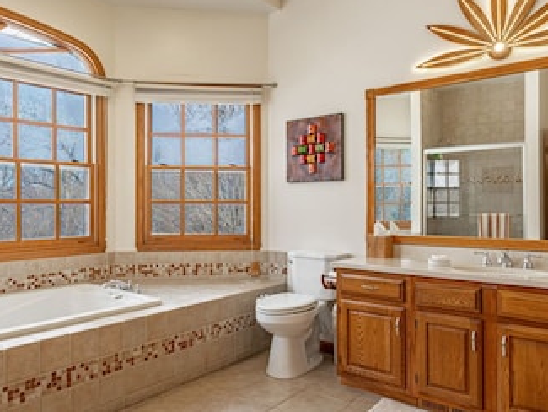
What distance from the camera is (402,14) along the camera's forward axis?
3.27 meters

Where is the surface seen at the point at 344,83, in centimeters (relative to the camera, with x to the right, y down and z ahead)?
(51, -92, 355)

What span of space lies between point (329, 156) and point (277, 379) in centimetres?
167

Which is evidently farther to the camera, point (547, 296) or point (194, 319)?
point (194, 319)

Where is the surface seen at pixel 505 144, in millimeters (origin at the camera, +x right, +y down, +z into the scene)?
(1358, -366, 2914)

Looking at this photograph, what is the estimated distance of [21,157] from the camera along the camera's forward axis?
10.3 feet

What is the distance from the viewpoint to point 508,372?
94.3 inches

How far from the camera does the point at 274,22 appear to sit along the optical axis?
389 cm

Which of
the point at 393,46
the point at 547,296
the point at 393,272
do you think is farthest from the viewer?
the point at 393,46

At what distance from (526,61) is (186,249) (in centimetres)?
267

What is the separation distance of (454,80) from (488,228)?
96cm

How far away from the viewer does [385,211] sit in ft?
11.0

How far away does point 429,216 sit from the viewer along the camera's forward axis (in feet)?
10.4

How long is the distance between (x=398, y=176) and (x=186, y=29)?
2.08m

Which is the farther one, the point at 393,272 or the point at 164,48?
the point at 164,48

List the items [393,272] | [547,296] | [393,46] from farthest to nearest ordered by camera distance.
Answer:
[393,46] > [393,272] > [547,296]

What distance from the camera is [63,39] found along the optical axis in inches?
130

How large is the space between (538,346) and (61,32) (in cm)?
358

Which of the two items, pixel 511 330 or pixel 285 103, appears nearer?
pixel 511 330

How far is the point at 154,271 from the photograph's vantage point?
12.1ft

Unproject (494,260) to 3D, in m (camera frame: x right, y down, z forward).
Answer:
(1.29, 0.33, 2.89)

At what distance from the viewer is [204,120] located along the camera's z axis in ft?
12.8

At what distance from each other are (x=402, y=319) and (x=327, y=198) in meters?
1.21
